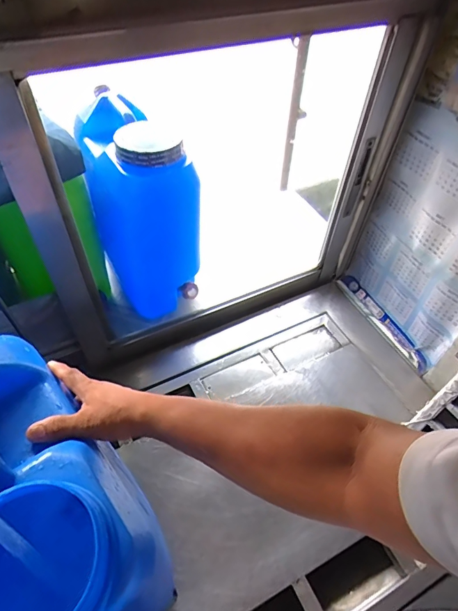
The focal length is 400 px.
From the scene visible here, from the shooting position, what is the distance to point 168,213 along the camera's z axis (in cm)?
75.0

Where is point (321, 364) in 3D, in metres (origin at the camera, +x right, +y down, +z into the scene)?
(0.201, 0.129, 0.875)

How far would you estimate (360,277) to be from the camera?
3.257ft

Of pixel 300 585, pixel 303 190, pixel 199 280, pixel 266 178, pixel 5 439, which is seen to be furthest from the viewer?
pixel 303 190

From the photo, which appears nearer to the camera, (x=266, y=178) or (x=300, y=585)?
(x=300, y=585)

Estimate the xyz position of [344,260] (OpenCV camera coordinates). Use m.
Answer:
(0.290, -0.113, 1.012)

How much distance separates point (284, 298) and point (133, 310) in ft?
1.20

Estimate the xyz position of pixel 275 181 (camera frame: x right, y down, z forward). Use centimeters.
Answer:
(15.3, -40.3, 131.2)

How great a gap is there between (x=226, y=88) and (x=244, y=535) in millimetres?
1240

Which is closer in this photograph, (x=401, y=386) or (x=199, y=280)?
(x=401, y=386)

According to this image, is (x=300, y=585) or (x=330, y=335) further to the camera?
(x=330, y=335)

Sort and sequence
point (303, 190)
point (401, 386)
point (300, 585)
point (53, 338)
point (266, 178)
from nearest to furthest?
point (300, 585) < point (53, 338) < point (401, 386) < point (266, 178) < point (303, 190)

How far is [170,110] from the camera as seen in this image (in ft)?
4.67

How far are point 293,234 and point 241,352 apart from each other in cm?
62.4

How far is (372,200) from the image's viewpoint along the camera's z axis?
865 mm

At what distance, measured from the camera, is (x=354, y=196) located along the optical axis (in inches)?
33.87

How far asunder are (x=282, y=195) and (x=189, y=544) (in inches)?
40.37

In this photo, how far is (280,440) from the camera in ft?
1.14

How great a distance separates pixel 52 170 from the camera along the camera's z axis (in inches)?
21.82

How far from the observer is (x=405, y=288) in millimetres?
872

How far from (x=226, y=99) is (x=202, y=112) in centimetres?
11.9

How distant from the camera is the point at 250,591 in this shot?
0.62 meters

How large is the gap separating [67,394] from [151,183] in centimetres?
39.1
